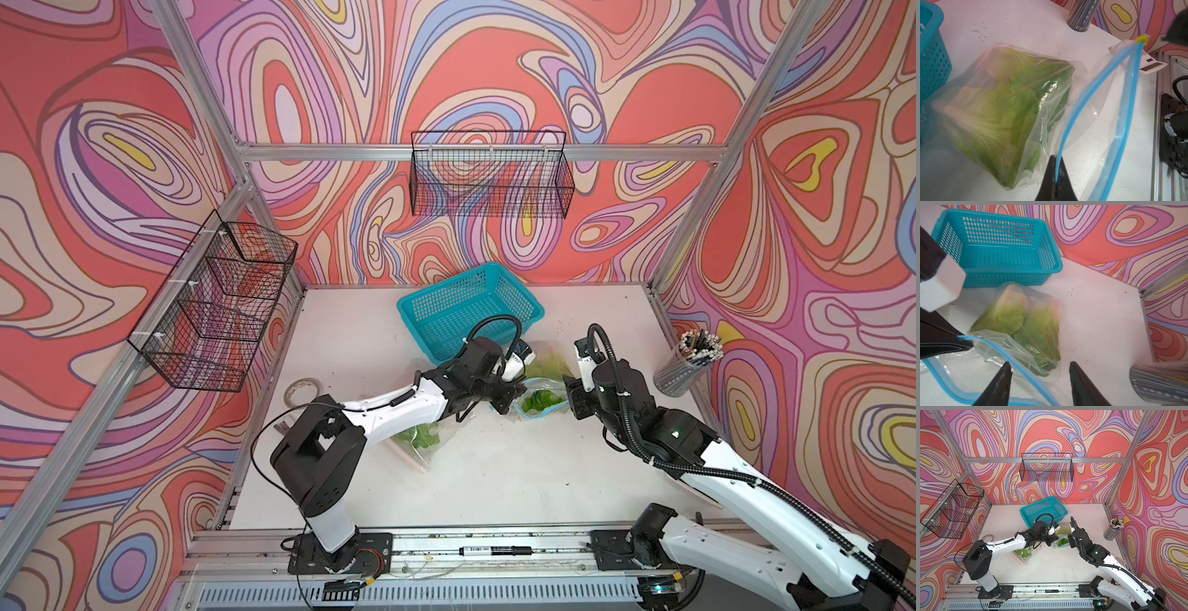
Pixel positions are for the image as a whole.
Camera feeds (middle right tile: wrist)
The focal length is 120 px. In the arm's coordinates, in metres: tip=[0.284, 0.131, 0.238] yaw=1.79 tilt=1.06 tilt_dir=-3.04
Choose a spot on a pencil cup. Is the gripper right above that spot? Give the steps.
Pencil cup: pixel (1167, 385)
Where the gripper would land: (1020, 379)
Gap right in the image: about 0.314 m
Gap up in the image: about -0.010 m
Image right, in the arm's axes = (cos(yaw), sin(yaw)) = (cos(1.79), sin(1.79)) = (-0.217, 0.976)
Image up, in the arm's axes = (-sin(yaw), cos(yaw)) = (-0.976, -0.217)
Move = gap right * image right + gap up * image up = 0.314 * (-0.217, 0.976) + (-0.010) * (-0.976, -0.217) = (-0.058, 0.309) m
Target = tip + move = (0.284, 0.131) + (-0.058, 0.309) = (0.226, 0.440) m
Length of the move = sqrt((-0.058)^2 + 0.309^2) = 0.314 m
Lined up (within 0.02 m)? 0.314 >= 0.02, so no
